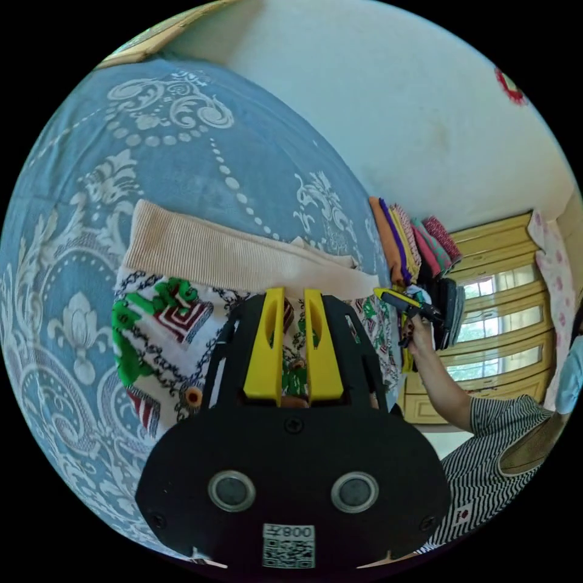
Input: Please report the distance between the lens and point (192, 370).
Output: 13.1 centimeters
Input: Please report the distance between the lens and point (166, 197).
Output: 14.3 centimeters
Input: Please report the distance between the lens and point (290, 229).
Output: 29.2 centimeters
